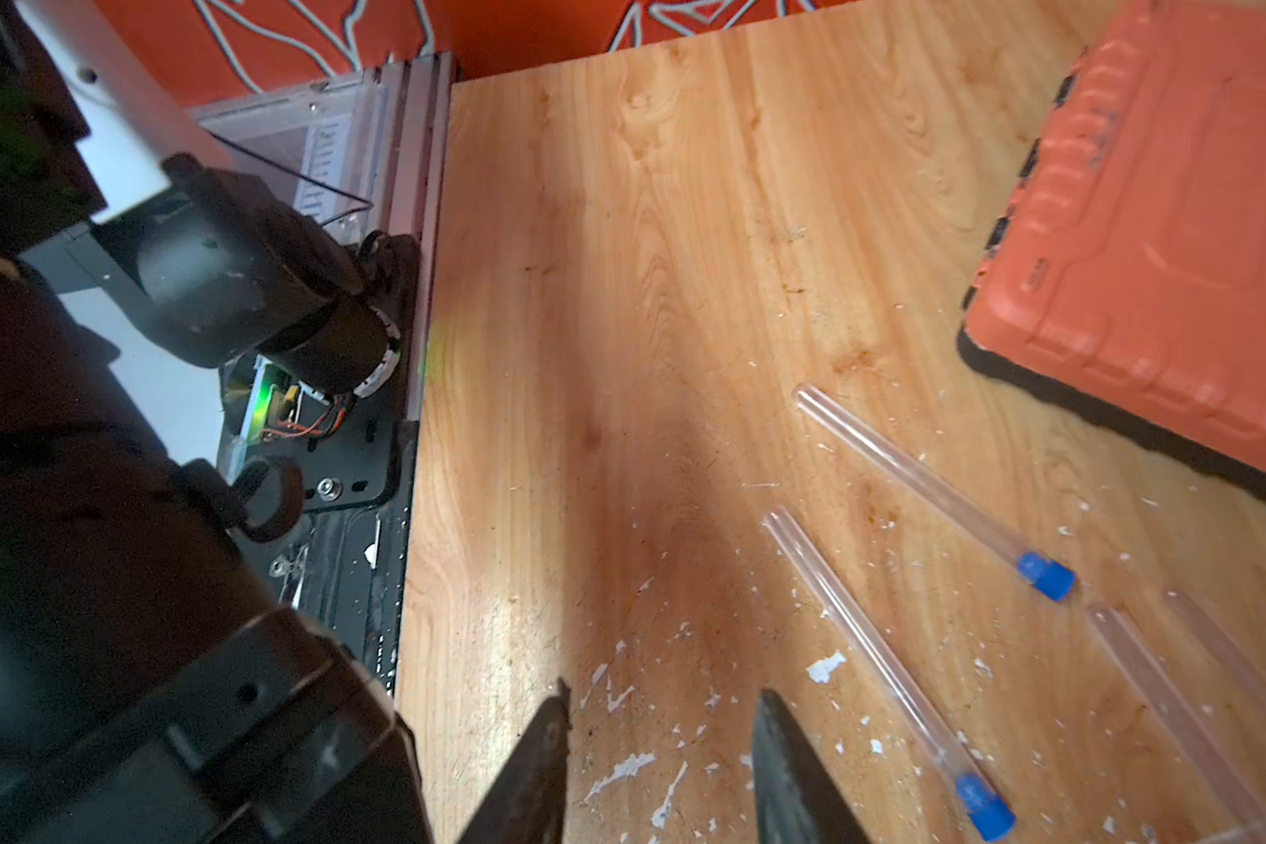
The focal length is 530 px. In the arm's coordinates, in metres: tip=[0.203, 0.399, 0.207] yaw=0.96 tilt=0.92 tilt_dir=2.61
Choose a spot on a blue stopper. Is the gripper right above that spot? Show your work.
Blue stopper: at (990, 815)
Spot straight below the gripper: (705, 708)
Error right in the picture ≈ 0.121 m
Error up in the picture ≈ -0.036 m
Picture right, in the arm's axes = (cos(yaw), sin(yaw)) = (cos(0.96), sin(0.96)) = (0.574, 0.819)
Picture up, in the arm's axes = (-sin(yaw), cos(yaw)) = (-0.819, 0.574)
Move = error right * picture right + error up * picture up = 0.121 * (0.574, 0.819) + (-0.036) * (-0.819, 0.574) = (0.099, 0.078) m
New position = tip + move = (0.203, 0.399) + (0.099, 0.078) = (0.302, 0.477) m
Length of the move = sqrt(0.099^2 + 0.078^2) = 0.126 m
Lined up (within 0.02 m)? 0.126 >= 0.02, so no
